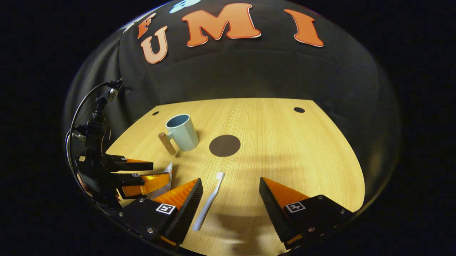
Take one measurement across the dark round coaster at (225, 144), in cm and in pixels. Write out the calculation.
Physical size: about 7.6 cm
Edge pixels: (209, 145), (239, 145)
Size in the image = 239 - 209 = 30 px
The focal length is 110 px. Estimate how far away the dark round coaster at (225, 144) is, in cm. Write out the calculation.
Distance = focal length * physical size / size in the image = 110 * 7.6 / 30 = 27.9 cm
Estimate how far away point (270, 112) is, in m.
0.406
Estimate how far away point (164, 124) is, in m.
0.431
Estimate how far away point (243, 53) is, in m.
0.388
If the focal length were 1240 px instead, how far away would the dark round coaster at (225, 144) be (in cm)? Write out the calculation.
Distance = focal length * physical size / size in the image = 1240 * 7.6 / 30 = 314.1 cm
